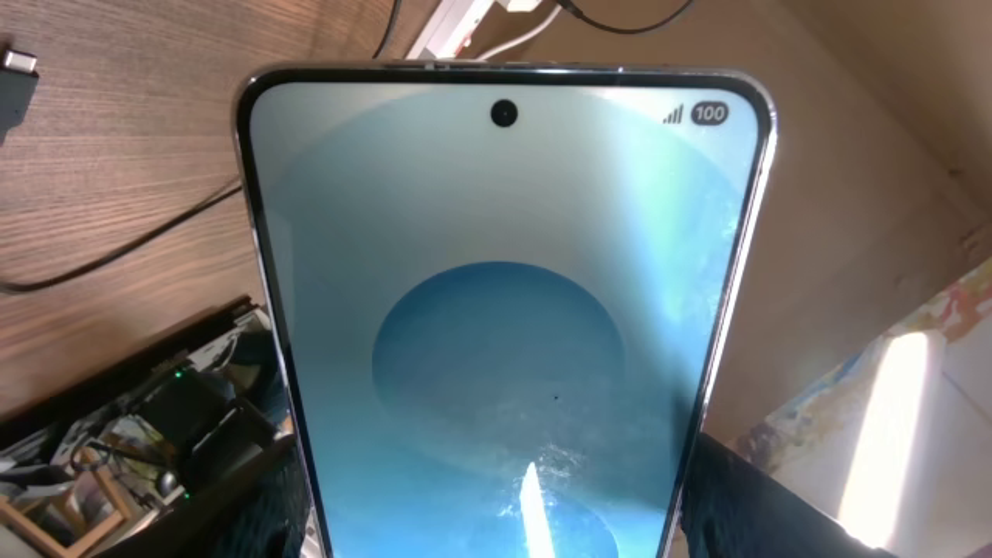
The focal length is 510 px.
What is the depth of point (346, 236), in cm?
7.1
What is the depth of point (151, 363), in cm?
46.7
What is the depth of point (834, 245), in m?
0.828
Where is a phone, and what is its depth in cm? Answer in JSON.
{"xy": [504, 208], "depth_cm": 7.1}
